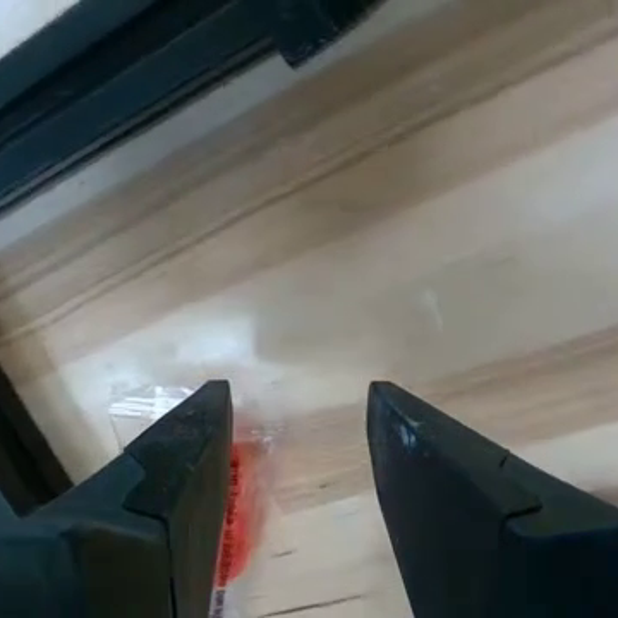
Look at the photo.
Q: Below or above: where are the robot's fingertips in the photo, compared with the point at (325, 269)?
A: below
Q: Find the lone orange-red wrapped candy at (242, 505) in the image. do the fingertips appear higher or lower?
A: higher
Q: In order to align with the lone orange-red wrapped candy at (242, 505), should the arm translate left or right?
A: left
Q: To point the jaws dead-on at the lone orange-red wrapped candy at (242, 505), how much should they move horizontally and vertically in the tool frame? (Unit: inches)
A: left by 0.5 inches and down by 1.4 inches
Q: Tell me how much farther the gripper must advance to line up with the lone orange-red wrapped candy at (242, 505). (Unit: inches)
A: about 0.7 inches
